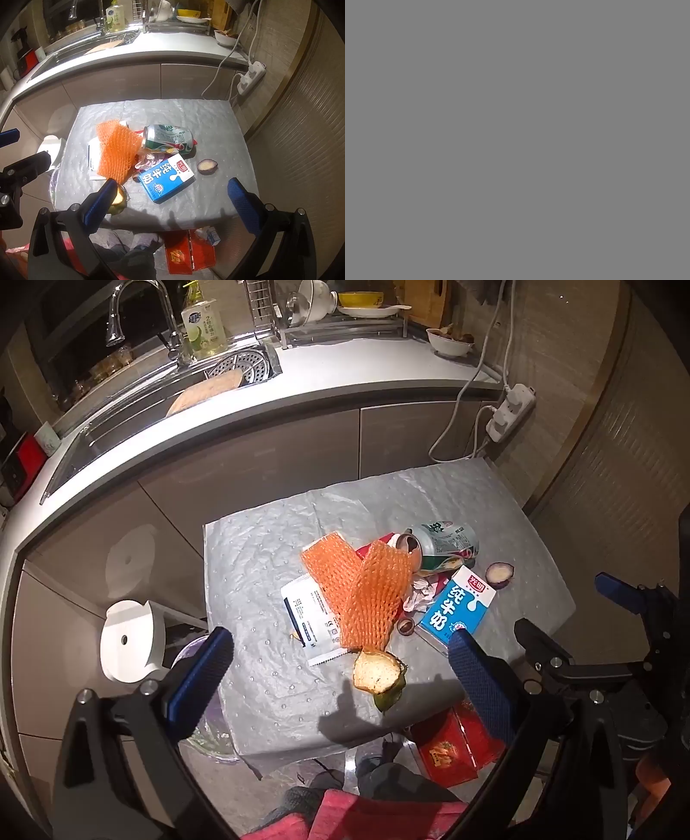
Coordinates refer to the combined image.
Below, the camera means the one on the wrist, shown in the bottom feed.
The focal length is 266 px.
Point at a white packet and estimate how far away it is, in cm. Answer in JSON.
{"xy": [306, 621], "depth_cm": 32.5}
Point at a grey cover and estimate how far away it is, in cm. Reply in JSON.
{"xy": [259, 560], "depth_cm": 40.1}
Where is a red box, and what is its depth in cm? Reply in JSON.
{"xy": [453, 749], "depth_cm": 62.1}
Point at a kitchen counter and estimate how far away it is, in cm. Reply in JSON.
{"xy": [345, 393], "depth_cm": 38.8}
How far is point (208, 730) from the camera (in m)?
0.429
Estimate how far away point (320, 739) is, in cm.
27.9
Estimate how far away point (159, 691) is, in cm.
6.5
